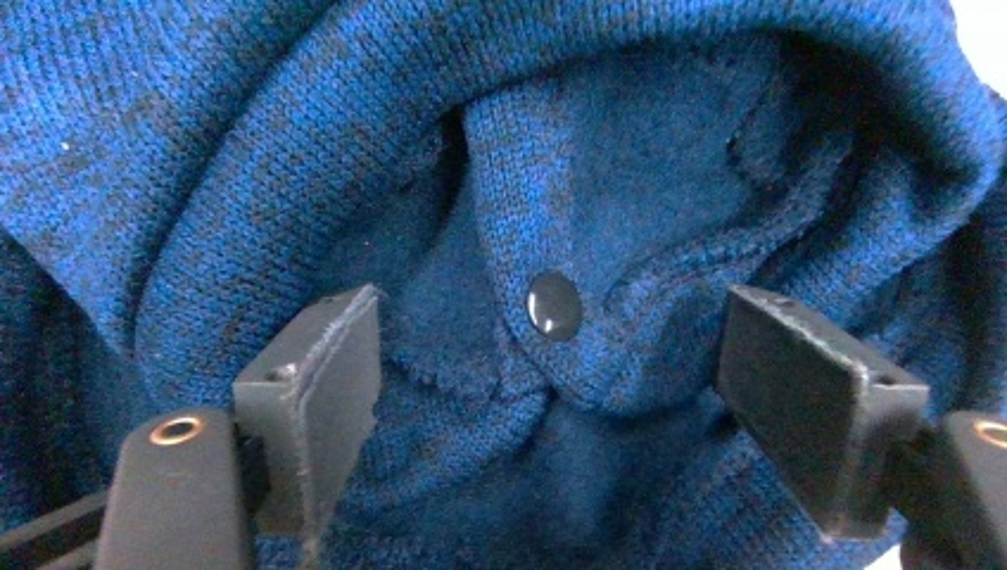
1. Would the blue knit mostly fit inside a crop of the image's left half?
No
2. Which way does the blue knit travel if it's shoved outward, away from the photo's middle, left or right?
Right
